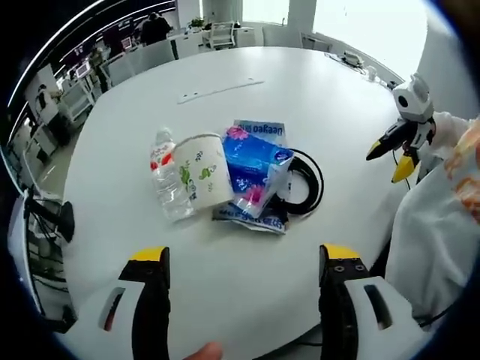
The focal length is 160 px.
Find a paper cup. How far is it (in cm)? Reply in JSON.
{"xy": [199, 157], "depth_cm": 16.9}
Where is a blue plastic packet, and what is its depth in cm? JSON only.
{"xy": [259, 163], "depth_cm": 18.8}
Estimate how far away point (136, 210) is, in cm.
22.4
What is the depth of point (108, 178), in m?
0.256
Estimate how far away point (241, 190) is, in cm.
20.9
